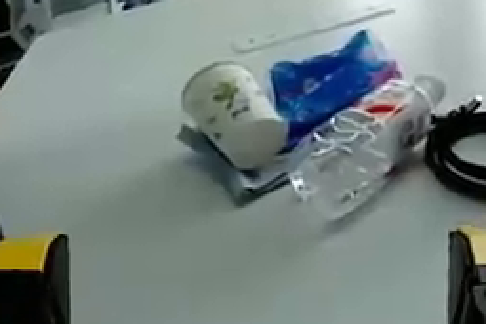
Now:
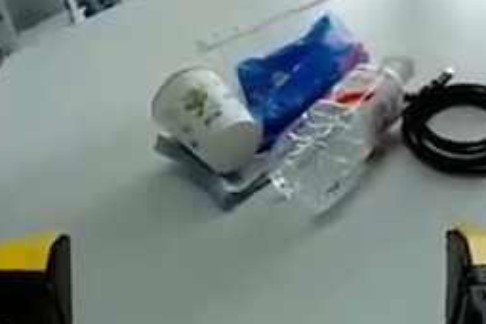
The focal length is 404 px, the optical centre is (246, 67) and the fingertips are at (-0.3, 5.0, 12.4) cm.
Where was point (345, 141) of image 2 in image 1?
[368, 152]
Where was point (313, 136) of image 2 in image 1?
[338, 140]
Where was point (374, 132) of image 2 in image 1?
[398, 147]
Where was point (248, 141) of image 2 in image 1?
[272, 140]
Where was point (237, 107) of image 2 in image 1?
[265, 105]
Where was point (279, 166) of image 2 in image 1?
[300, 167]
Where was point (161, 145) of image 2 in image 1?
[184, 135]
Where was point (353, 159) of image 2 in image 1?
[374, 171]
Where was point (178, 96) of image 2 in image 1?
[208, 87]
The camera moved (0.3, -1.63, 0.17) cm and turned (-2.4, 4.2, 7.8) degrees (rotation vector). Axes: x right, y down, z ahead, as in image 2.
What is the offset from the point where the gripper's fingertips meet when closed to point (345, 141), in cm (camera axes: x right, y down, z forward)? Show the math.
Match in image 1: (368, 152)
Lens distortion: small
Corrected for the turn = (368, 152) rotated by (2.4, -4.2, -7.8) degrees = (345, 118)
Shift in y = 118 - 141 = -23 px
Pixels from centre = 118 - 67 = 51 px
Depth = (focal length · move down - pixels from centre · move ahead) / shift = (404 · (-1.63) - 51 · 0.17) / (-23) = (-658.52 - 8.67) / (-23) = -667.19 / (-23) = 29.0 cm
Right of the camera ≈ 7.3 cm
Down from the camera ≈ 5.5 cm
Offset = (right, down, depth) - fingertips = (7.3, 5.5, 29.0) - (-0.3, 5.0, 12.4) = (7.6, 0.5, 16.6) cm
Would the fingertips close on that exact spot? no
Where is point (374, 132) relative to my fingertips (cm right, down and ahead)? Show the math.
Match in image 1: (398, 147)
Lens distortion: significant, but it mostly cancels in the depth
Corrected for the turn = (398, 147) rotated by (2.4, -4.2, -7.8) degrees = (372, 109)
Shift in y = 109 - 132 = -23 px
Pixels from centre = 109 - 67 = 42 px
Depth = (focal length · move down - pixels from centre · move ahead) / shift = (404 · (-1.63) - 42 · 0.17) / (-23) = (-658.52 - 7.14) / (-23) = -665.66 / (-23) = 28.9 cm
Right of the camera ≈ 9.6 cm
Down from the camera ≈ 4.9 cm
Offset = (right, down, depth) - fingertips = (9.6, 4.9, 28.9) - (-0.3, 5.0, 12.4) = (9.9, -0.1, 16.5) cm
Would the fingertips close on that exact spot? no
